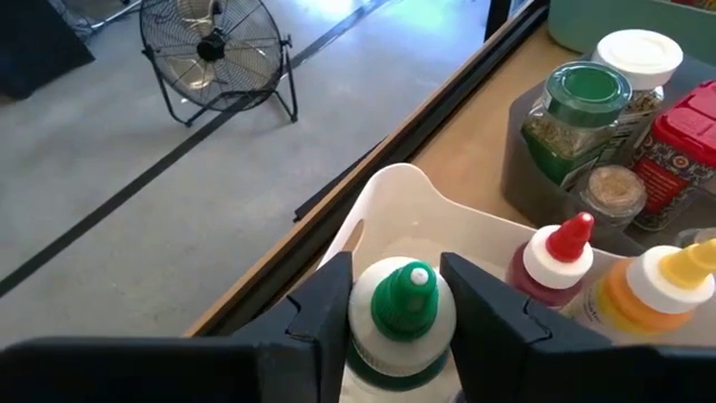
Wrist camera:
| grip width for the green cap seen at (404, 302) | 15 mm. |
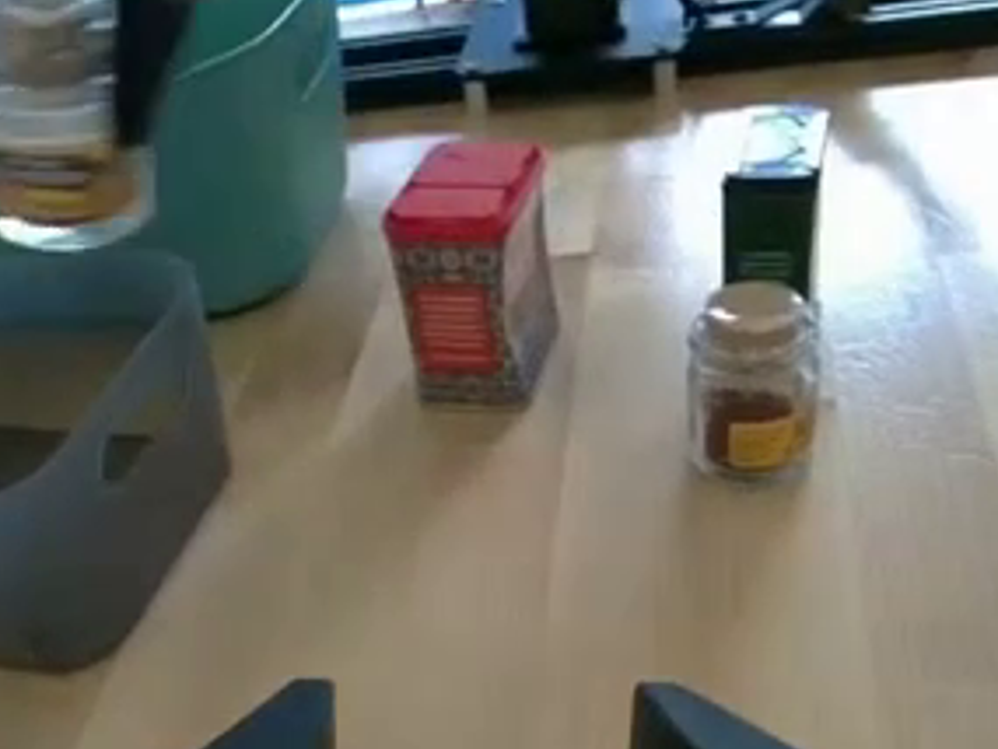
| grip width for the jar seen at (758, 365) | 39 mm. |
